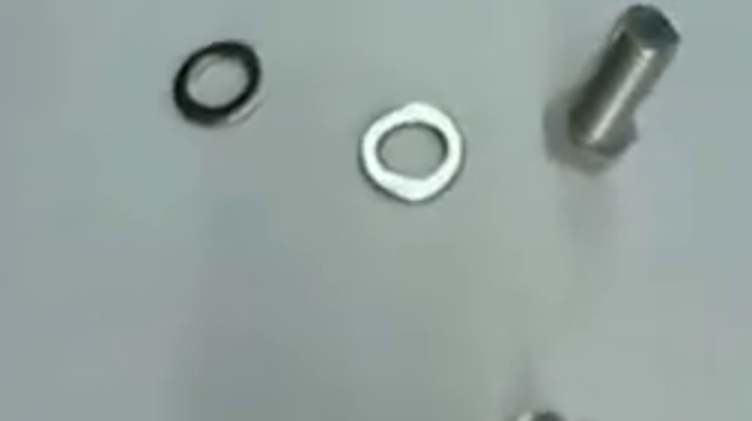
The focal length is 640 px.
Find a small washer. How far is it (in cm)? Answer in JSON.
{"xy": [407, 189], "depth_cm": 20.5}
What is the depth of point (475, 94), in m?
0.220
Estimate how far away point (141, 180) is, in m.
0.198
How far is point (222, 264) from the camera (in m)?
0.193
